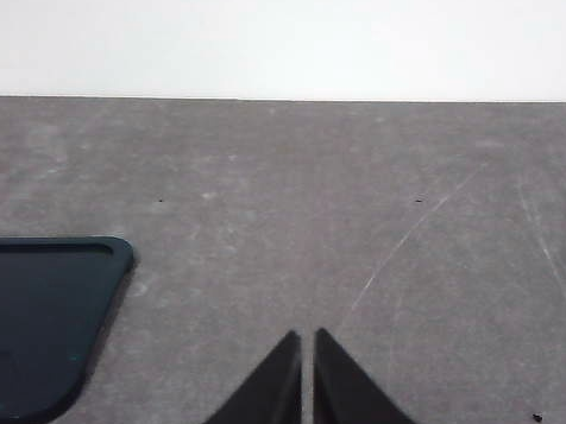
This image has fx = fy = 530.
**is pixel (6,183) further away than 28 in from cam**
nope

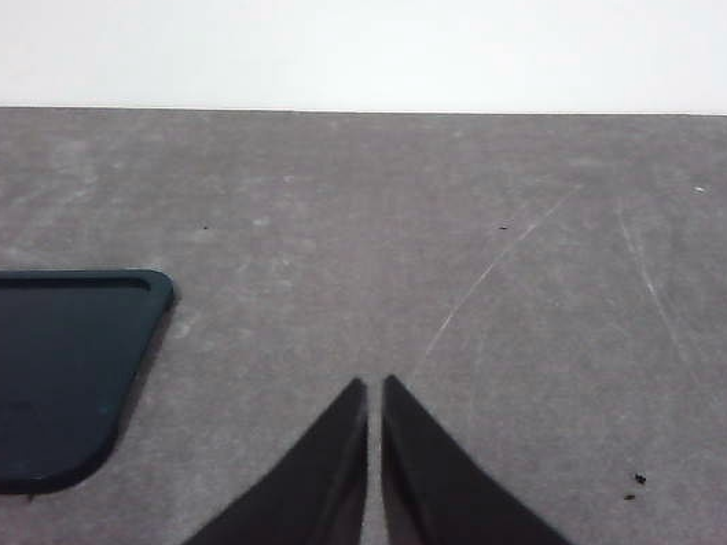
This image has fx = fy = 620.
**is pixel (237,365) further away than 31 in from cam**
nope

